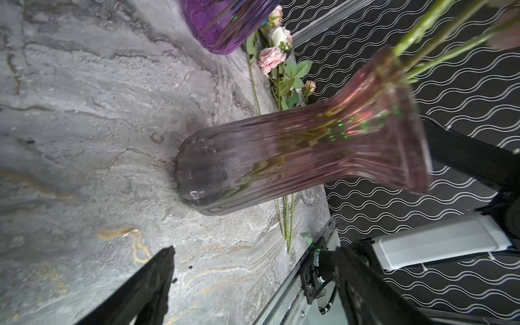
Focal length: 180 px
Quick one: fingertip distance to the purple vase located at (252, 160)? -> 0.078 m
